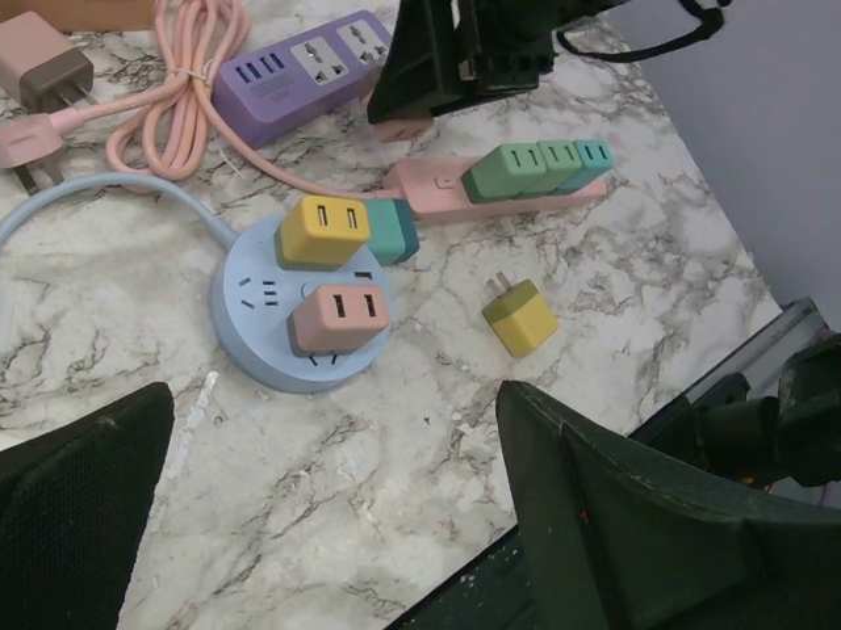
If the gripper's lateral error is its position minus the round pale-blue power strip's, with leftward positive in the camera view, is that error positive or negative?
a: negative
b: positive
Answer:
a
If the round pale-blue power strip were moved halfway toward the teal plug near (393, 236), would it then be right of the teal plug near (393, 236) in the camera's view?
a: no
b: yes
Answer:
a
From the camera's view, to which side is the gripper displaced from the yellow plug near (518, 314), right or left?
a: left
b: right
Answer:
a
